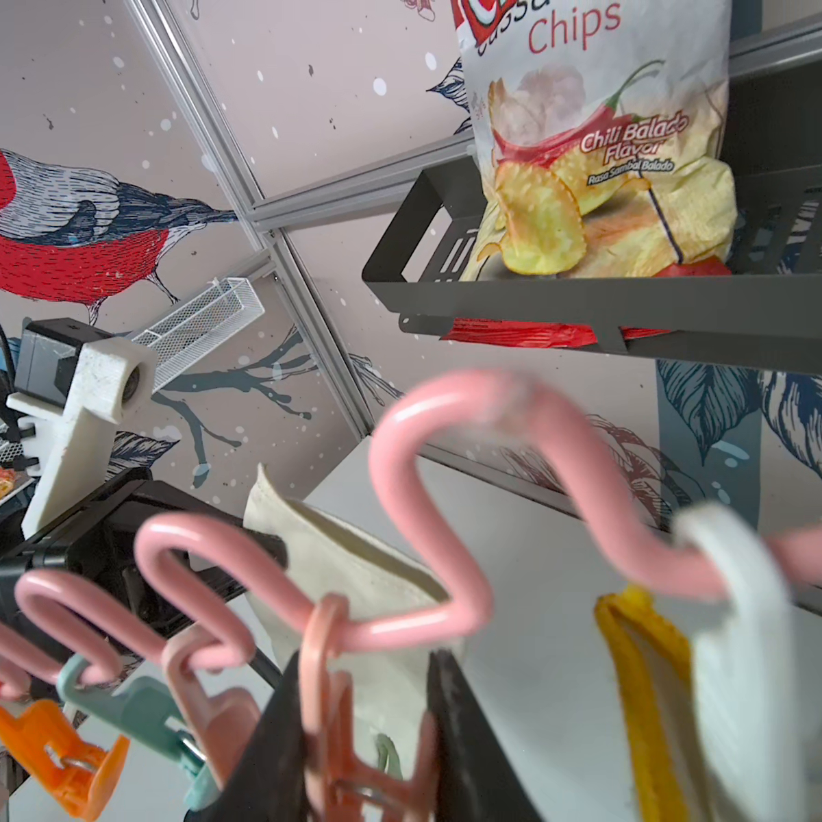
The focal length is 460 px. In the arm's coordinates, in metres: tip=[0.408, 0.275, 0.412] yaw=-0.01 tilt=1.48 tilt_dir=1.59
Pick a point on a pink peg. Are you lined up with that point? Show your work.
Pink peg: pixel (342, 740)
Where the gripper would land if lowered vertically: (370, 669)
Gap right in the picture ≈ -0.002 m
Gap up in the picture ≈ -0.016 m
Picture right, in the arm's axes = (cos(yaw), sin(yaw)) = (cos(-0.01), sin(-0.01)) = (1.000, -0.010)
Picture up, in the arm's axes = (-sin(yaw), cos(yaw)) = (0.010, 1.000)
Move = gap right * picture right + gap up * picture up = -0.002 * (1.000, -0.010) + (-0.016) * (0.010, 1.000) = (-0.002, -0.016) m
Target = tip + move = (0.408, 0.275) + (-0.002, -0.016) = (0.406, 0.259) m
Distance to move = sqrt((-0.002)^2 + (-0.016)^2) = 0.016 m
Lined up (within 0.02 m)? 0.016 < 0.02, so yes
